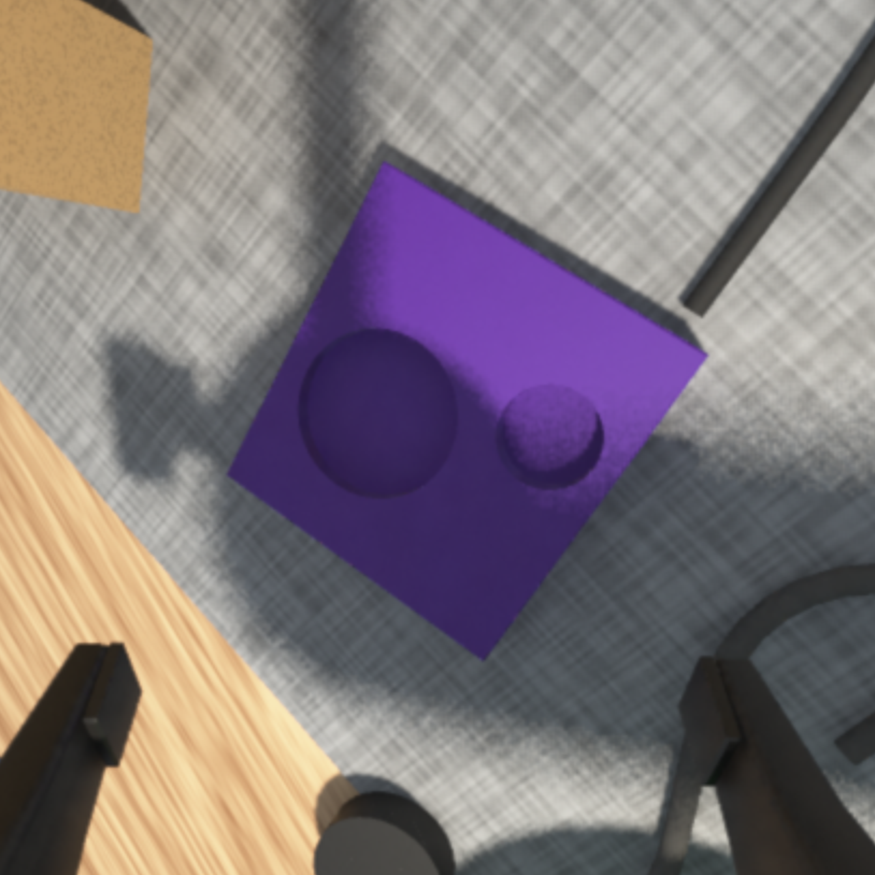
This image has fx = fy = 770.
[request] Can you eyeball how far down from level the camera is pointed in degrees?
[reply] 72
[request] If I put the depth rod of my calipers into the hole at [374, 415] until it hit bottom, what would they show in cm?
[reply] 0.6
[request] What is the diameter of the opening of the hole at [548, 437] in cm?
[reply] 2.4
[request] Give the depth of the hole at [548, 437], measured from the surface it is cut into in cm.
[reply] 0.7
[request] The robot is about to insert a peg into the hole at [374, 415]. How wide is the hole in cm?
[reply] 4.1
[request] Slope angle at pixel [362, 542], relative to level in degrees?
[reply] 0
